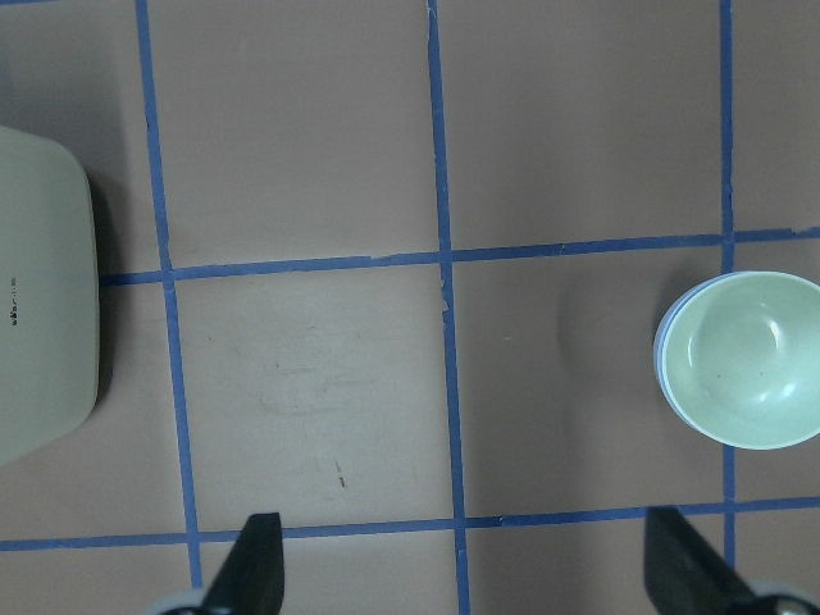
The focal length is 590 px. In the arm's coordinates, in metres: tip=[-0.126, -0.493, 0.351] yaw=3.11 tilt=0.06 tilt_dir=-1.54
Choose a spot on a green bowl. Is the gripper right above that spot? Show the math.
Green bowl: at (738, 340)
Going straight down, the gripper lands at: (432, 355)
Gap right in the picture: about 0.262 m
Gap up in the picture: about 0.009 m
Picture right, in the arm's axes = (cos(yaw), sin(yaw)) = (cos(3.11), sin(3.11)) = (-1.000, 0.032)
Picture up, in the arm's axes = (-sin(yaw), cos(yaw)) = (-0.032, -1.000)
Move = gap right * picture right + gap up * picture up = 0.262 * (-1.000, 0.032) + 0.009 * (-0.032, -1.000) = (-0.262, -0.001) m
New position = tip + move = (-0.126, -0.493) + (-0.262, -0.001) = (-0.388, -0.494) m
Distance to move = sqrt((-0.262)^2 + (-0.001)^2) = 0.262 m
Lined up (within 0.02 m)? 0.262 >= 0.02, so no
